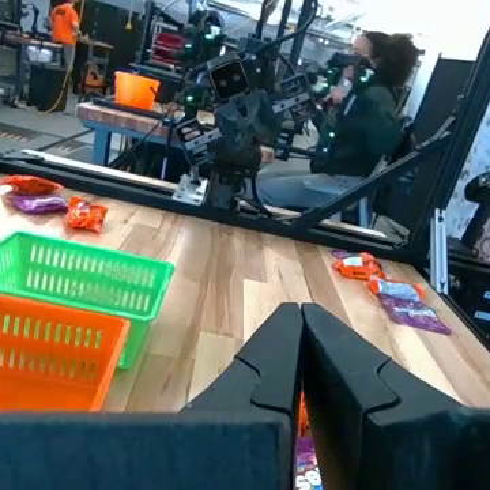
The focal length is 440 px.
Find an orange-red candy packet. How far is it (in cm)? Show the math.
Location: (85, 218)
Endpoints: (68, 210), (104, 219)
Apparent span = √((104 − 68)² + (219 − 210)²) = 37 px
Physical span ≈ 4.8 cm
Depth = focal length × physical span / apparent span = 440 × 4.8 / 37 = 57.1 cm
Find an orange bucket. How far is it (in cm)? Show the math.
Location: (135, 89)
Endpoints: (114, 85), (155, 96)
Apparent span = √((155 − 114)² + (96 − 85)²) = 42 px
Physical span ≈ 17.7 cm
Depth = focal length × physical span / apparent span = 440 × 17.7 / 42 = 185.4 cm
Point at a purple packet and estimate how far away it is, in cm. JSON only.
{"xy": [36, 204], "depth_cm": 60.6}
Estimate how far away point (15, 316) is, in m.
0.308
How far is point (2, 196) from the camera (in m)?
0.623
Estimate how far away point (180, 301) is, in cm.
47.9
